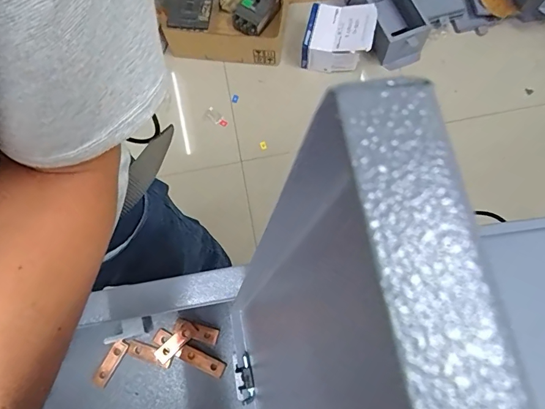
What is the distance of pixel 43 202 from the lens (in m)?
0.27

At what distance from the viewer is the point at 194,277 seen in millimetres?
418

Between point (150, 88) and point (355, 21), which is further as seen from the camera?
point (355, 21)

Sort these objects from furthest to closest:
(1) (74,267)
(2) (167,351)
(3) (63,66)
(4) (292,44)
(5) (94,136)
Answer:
1. (4) (292,44)
2. (2) (167,351)
3. (1) (74,267)
4. (5) (94,136)
5. (3) (63,66)

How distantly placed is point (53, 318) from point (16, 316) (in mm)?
21

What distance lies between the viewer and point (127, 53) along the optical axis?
22.5cm

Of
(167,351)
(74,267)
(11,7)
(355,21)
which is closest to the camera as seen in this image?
(11,7)

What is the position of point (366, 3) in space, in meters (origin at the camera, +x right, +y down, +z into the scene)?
(0.295, -0.628, 1.271)

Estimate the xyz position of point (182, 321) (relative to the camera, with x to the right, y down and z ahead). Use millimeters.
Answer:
(-120, 156, 542)

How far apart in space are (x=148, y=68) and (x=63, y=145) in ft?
0.22

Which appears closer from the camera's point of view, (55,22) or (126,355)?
(55,22)

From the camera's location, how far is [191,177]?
133.1 cm

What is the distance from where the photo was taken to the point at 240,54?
54.47 inches

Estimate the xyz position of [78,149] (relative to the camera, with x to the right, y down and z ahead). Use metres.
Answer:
(-0.116, -0.033, 0.242)

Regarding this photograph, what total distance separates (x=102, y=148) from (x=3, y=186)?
73 millimetres

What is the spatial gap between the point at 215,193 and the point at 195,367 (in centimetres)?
84.2

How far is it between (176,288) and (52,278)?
16.8 cm

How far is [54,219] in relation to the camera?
0.27 meters

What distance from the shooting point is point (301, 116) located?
134.6 cm

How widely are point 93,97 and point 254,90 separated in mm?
1225

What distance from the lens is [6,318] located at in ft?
0.79

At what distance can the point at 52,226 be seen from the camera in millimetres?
264

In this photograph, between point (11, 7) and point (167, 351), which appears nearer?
point (11, 7)
